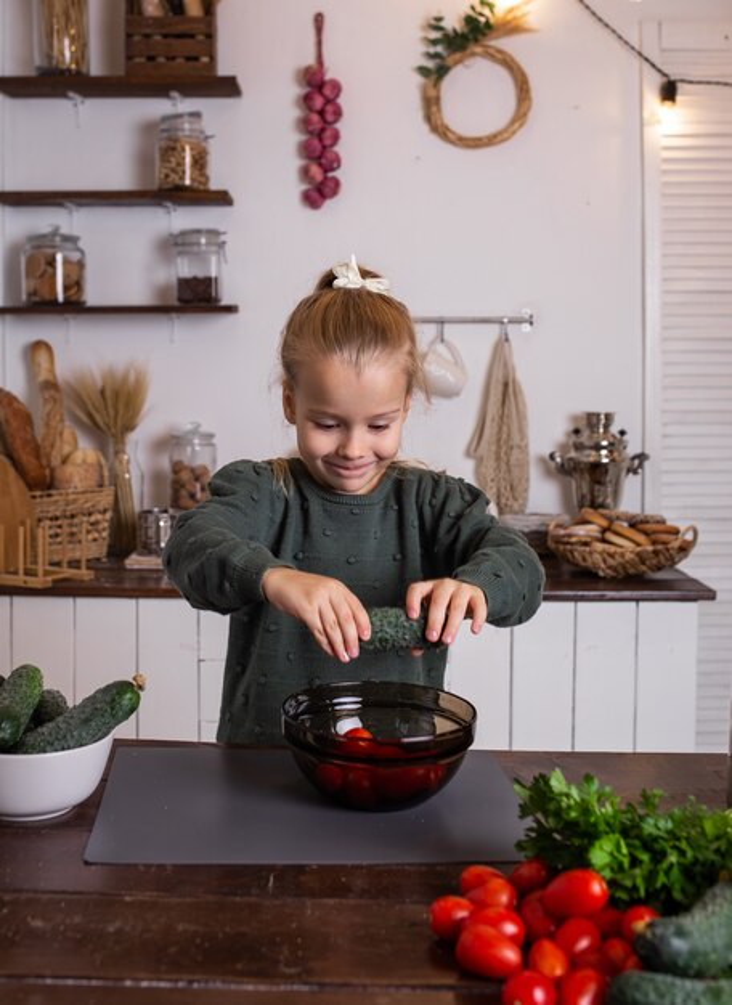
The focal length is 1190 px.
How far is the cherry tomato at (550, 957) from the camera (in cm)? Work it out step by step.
Edges: (530, 948), (569, 969)
True size: about 3.0 cm
Size in pixels = sqrt((569 - 530)^2 + (969 - 948)^2) = 44 px
Distance from the camera = focal length * true size / size in pixels = 1190 * 3.0 / 44 = 81.1 cm
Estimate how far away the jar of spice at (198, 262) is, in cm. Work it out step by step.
Edges: (198, 229), (198, 305)
True size: about 18.1 cm
Size in pixels = 305 - 229 = 76 px
Distance from the camera = focal length * true size / size in pixels = 1190 * 18.1 / 76 = 283.4 cm
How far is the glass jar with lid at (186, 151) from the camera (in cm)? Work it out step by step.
Edges: (182, 111), (182, 189)
True size: about 17.8 cm
Size in pixels = 189 - 111 = 78 px
Distance from the camera = focal length * true size / size in pixels = 1190 * 17.8 / 78 = 271.6 cm
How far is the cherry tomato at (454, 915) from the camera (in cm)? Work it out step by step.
Edges: (450, 895), (450, 941)
True size: about 3.4 cm
Size in pixels = 941 - 895 = 46 px
Distance from the camera = focal length * true size / size in pixels = 1190 * 3.4 / 46 = 88.0 cm
